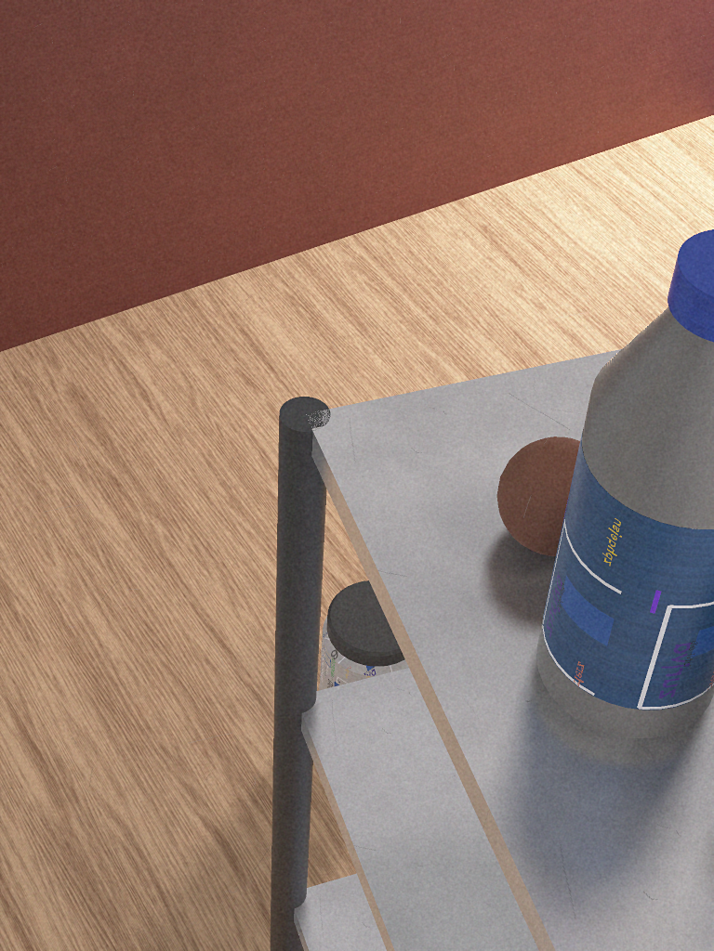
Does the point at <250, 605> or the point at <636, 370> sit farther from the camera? the point at <250, 605>
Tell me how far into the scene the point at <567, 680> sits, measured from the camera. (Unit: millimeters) 472 millimetres
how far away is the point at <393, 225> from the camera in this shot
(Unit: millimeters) 1540 millimetres
